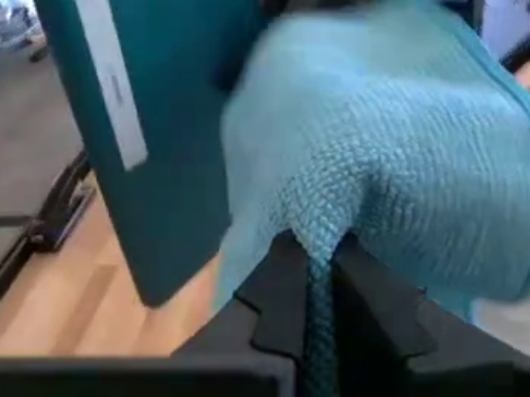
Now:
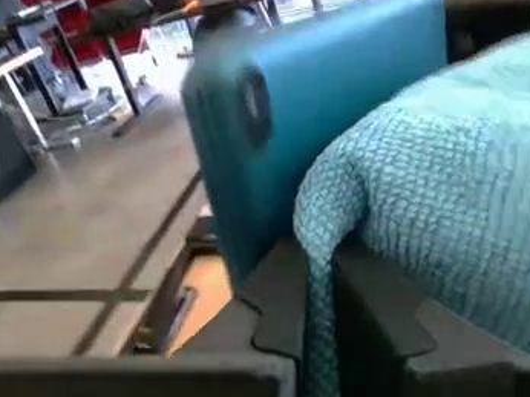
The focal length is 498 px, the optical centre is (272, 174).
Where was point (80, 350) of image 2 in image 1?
out of view
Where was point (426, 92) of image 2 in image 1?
moved
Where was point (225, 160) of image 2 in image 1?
moved
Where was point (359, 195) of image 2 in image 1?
moved
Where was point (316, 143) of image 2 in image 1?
moved
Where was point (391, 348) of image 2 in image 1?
on the gripper
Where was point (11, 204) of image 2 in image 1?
out of view
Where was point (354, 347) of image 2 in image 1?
on the gripper
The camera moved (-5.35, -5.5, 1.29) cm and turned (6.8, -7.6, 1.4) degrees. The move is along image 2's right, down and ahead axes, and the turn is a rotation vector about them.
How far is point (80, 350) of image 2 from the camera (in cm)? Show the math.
In image 1: out of view, so can't triangulate
Depth ≈ 217.7 cm
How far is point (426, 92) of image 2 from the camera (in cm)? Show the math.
In image 1: it moved, so can't triangulate
Depth ≈ 10.5 cm
